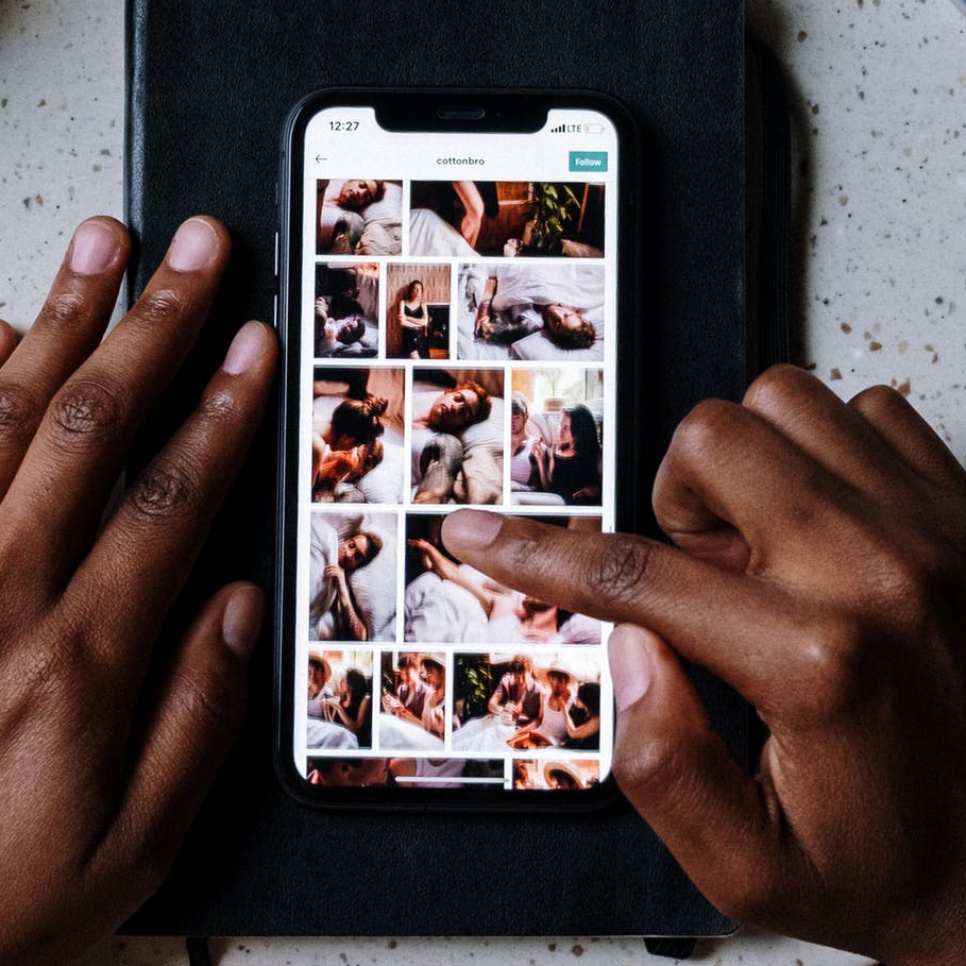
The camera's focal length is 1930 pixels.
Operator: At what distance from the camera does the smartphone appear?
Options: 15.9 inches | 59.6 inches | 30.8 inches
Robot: 15.9 inches
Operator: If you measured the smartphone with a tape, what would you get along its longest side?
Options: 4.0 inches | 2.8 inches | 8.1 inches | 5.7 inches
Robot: 5.7 inches
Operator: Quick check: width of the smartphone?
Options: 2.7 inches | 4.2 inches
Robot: 2.7 inches
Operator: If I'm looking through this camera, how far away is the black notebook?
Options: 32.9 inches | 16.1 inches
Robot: 16.1 inches
